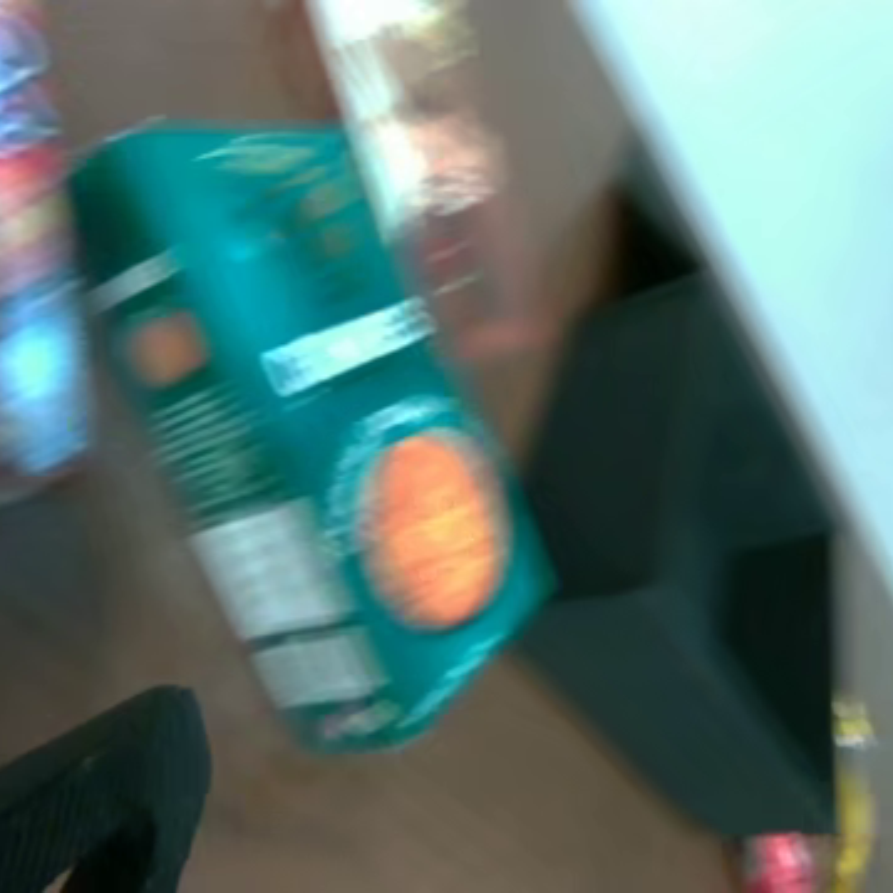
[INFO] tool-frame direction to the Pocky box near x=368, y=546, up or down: down
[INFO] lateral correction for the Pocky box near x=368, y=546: left
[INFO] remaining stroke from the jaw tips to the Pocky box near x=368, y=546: 109 mm
